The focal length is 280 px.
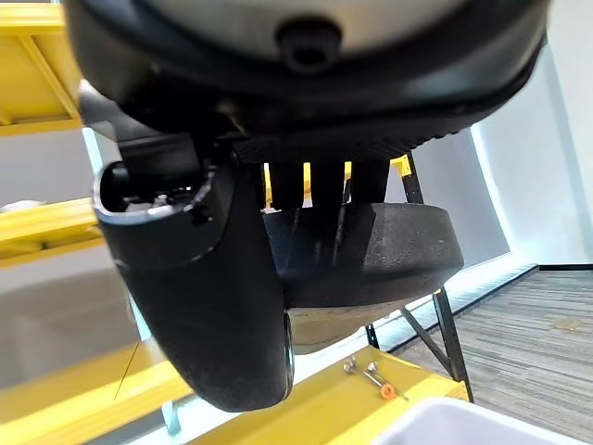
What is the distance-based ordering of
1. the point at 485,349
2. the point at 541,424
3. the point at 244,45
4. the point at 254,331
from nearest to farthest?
the point at 244,45
the point at 254,331
the point at 541,424
the point at 485,349

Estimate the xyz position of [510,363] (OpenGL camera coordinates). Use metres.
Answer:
(0.920, -0.573, -1.206)

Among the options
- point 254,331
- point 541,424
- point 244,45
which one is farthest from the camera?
point 541,424

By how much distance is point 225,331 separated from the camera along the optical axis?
69 mm

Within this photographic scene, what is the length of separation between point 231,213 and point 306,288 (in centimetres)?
3.3

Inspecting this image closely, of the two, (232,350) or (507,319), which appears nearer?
(232,350)

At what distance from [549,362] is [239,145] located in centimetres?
160.3

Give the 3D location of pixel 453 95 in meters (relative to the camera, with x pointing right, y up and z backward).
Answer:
(0.029, 0.025, -0.051)

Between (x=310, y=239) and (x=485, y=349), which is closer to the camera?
(x=310, y=239)

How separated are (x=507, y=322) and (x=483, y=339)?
24.3 centimetres

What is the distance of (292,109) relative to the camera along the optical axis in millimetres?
53

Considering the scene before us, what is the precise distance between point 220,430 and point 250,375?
1.08 metres

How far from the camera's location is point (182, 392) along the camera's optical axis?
0.53m

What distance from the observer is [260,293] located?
70mm

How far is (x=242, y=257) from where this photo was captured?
6.4 centimetres

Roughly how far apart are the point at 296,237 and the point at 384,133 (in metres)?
0.04

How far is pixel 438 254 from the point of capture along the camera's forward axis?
0.300 ft

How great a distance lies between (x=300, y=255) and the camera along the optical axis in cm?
8.4

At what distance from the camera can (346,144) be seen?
0.217ft

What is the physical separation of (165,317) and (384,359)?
118.9cm

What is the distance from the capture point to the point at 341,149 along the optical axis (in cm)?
6.9

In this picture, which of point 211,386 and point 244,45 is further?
point 211,386

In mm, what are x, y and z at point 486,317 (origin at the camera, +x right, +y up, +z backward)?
(1121, -513, -1662)
